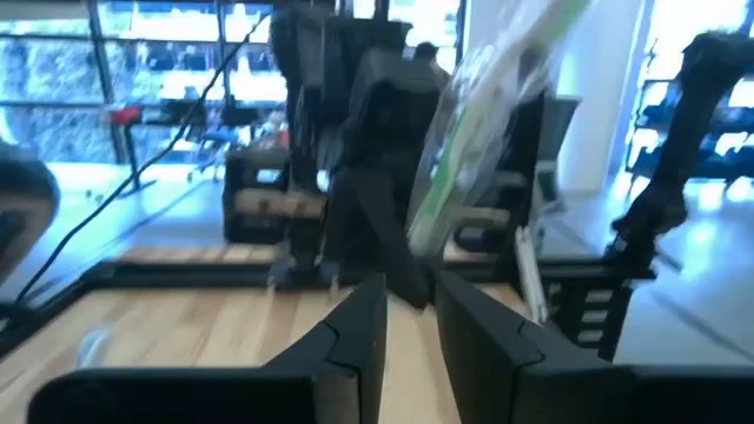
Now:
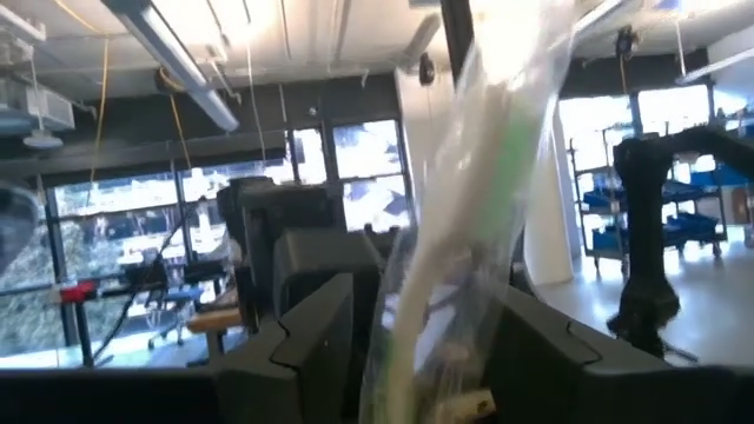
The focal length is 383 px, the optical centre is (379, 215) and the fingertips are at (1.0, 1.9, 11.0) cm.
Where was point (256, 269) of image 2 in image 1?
[328, 85]
